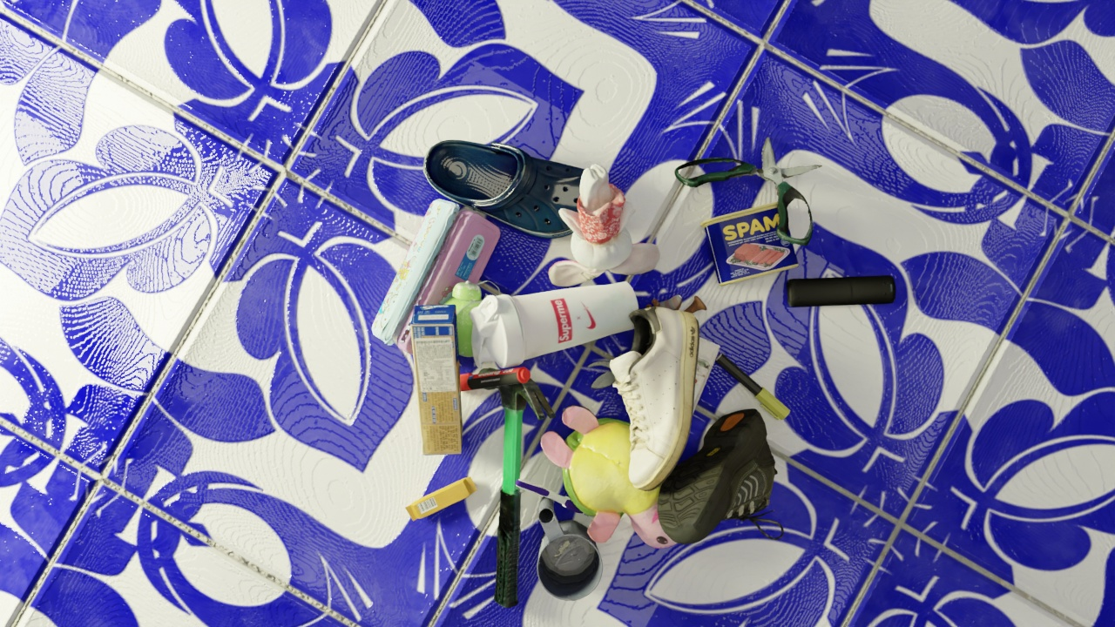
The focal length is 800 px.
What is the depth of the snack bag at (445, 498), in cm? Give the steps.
Edges: (408, 514), (474, 482)
Physical size across the line of sight ≈ 10.2 cm
Size in pixels = √((474 − 408)² + (514 − 482)²) = 73 px
Depth = focal length × physical size / size in pixels = 800 × 10.2 / 73 = 111.8 cm
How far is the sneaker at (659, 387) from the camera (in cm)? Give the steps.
Edges: (658, 306), (642, 489)
Physical size across the line of sight ≈ 23.5 cm
Size in pixels = √((658 − 642)² + (489 − 306)²) = 184 px
Depth = focal length × physical size / size in pixels = 800 × 23.5 / 184 = 102.2 cm
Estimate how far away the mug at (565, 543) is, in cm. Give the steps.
Edges: (553, 500), (550, 594)
Physical size across the line of sight ≈ 12.4 cm
Size in pixels = √((553 − 550)² + (594 − 500)²) = 94 px
Depth = focal length × physical size / size in pixels = 800 × 12.4 / 94 = 105.5 cm
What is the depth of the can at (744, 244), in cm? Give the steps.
Edges: (714, 266), (794, 245)
Physical size across the line of sight ≈ 11.3 cm
Size in pixels = √((794 − 714)² + (266 − 245)²) = 83 px
Depth = focal length × physical size / size in pixels = 800 × 11.3 / 83 = 108.9 cm
